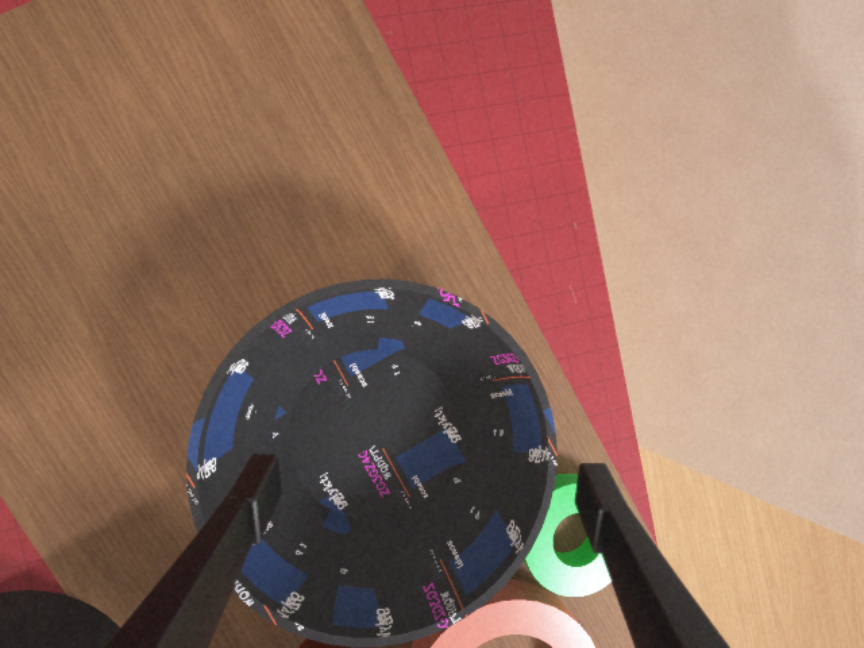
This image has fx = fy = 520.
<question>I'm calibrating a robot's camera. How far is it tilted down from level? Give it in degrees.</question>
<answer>approximately 81°</answer>
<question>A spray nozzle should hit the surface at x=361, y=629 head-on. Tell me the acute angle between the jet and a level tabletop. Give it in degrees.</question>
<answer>approximately 9°</answer>
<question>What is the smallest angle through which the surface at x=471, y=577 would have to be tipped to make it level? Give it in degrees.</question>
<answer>approximately 72°</answer>
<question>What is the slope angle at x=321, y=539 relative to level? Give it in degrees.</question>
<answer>approximately 53°</answer>
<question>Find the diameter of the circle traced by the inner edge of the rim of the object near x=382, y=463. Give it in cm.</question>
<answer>approximately 16 cm</answer>
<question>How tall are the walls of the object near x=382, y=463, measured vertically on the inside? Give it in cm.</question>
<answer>approximately 6 cm</answer>
